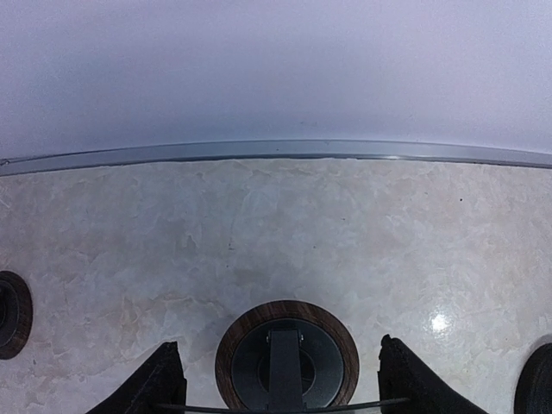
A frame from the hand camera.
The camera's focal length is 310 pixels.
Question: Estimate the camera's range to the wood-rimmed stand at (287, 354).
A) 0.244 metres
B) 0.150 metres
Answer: B)

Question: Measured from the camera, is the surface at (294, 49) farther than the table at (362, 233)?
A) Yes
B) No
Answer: B)

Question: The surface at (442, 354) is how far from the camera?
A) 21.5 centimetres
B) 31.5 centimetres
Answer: A)

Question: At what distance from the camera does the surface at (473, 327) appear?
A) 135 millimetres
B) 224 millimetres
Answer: B)

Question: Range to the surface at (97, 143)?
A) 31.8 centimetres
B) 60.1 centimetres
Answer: A)

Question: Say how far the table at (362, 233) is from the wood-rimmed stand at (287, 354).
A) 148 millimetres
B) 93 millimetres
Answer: A)

